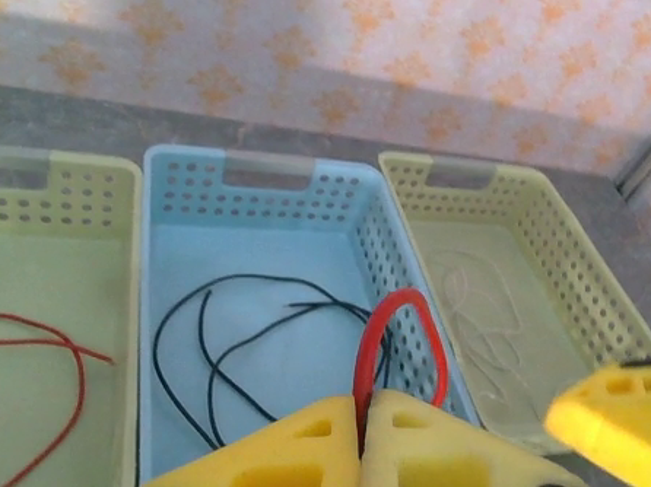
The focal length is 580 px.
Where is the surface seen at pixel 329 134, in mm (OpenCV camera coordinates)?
(5, -133, 699)

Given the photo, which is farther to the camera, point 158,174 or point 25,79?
point 25,79

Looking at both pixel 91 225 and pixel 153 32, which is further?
pixel 153 32

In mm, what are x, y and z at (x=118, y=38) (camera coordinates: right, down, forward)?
(-207, -206, 579)

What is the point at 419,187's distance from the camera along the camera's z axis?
592 mm

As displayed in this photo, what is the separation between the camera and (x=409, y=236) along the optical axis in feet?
1.59

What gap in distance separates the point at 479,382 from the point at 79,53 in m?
0.50

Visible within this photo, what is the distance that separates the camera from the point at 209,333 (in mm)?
460

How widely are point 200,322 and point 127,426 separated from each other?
148 millimetres

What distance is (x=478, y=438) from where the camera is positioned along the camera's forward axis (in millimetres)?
74

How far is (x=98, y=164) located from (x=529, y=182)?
436 millimetres

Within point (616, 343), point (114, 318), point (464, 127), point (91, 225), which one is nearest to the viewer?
point (114, 318)

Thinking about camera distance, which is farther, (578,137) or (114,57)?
(578,137)

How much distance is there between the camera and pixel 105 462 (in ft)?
1.24

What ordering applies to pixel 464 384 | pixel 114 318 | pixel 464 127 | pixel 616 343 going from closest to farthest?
pixel 464 384, pixel 114 318, pixel 616 343, pixel 464 127

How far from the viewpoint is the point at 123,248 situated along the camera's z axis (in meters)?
0.49

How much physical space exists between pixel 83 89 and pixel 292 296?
1.067ft

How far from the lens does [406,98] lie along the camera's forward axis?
2.259ft

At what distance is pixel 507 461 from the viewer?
0.07 meters

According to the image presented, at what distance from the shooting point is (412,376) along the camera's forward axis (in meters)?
0.45

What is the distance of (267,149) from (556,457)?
1.378ft

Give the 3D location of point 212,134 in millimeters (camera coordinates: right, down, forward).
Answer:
(-123, -120, 634)

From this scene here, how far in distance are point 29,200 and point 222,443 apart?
0.23 metres
